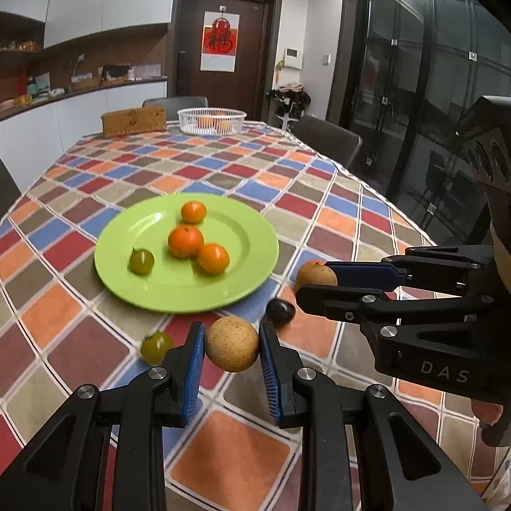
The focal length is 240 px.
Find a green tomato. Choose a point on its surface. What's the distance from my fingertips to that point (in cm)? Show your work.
Where the fingertips would meet: pixel (231, 330), depth ≈ 13.1 cm
Green tomato: pixel (140, 261), depth ≈ 23.9 cm
Forward = object depth - fingertip depth = 23.9 - 13.1 = 10.8 cm
Right of the fingertips ≈ -9.4 cm
Down from the fingertips ≈ -4.0 cm
Total distance = √(forward² + right² + down²) = √(10.8² + (-9.4)² + (-4.0)²) = 14.9 cm
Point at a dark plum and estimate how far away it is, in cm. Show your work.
Location: (279, 309)
Opposite edges: (269, 301), (289, 322)
Size in the image = √((289 - 269)² + (322 - 301)²) = 29 px
Real size ≈ 2.7 cm
Distance = focal length · real size / size in the image = 240 · 2.7 / 29 = 22.3 cm
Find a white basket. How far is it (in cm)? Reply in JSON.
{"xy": [212, 120], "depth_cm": 69.4}
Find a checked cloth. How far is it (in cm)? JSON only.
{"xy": [85, 220], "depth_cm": 33.2}
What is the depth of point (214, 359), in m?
0.108
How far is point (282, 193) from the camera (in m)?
0.437
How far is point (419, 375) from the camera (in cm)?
5.8
